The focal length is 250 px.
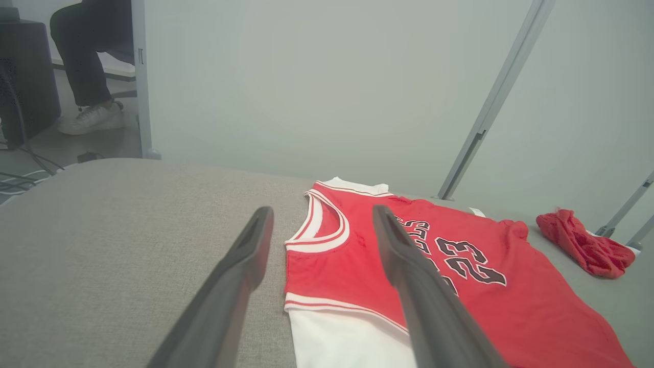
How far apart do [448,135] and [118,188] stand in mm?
847

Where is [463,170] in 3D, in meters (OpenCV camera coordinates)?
(0.483, -0.086, 0.877)

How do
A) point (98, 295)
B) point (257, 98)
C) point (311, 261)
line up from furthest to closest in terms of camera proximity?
point (257, 98)
point (311, 261)
point (98, 295)

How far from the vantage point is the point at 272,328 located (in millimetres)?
215

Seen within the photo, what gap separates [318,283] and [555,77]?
982 mm

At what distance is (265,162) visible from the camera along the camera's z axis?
30.48 inches

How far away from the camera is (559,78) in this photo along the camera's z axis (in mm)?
749

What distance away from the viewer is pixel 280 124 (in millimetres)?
721

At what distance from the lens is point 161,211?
0.309 meters

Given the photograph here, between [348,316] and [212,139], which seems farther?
[212,139]

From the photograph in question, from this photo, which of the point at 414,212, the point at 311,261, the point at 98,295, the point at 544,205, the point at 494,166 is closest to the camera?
the point at 98,295

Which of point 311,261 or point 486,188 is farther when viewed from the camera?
point 486,188

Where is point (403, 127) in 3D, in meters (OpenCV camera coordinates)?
(0.237, -0.210, 0.772)

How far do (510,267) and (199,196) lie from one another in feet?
1.530

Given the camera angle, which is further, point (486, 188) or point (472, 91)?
point (486, 188)

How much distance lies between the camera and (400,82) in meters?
0.703

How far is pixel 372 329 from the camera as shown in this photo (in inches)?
9.04

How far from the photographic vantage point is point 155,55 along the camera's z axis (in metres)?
0.596

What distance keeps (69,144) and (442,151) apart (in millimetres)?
1621

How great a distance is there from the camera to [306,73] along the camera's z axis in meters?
0.662

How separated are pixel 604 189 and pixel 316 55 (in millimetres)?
1299

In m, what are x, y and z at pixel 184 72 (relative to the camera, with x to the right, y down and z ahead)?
(-0.359, -0.311, 0.624)

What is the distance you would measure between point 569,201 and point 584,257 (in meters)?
0.795
